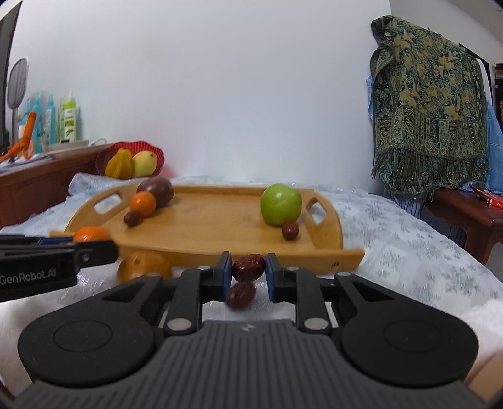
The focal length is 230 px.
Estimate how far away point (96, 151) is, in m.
0.616
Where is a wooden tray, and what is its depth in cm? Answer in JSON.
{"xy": [205, 222], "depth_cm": 33.4}
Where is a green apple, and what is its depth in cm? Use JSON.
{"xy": [280, 200], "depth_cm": 30.6}
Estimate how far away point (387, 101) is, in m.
0.651
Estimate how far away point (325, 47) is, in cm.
65.1
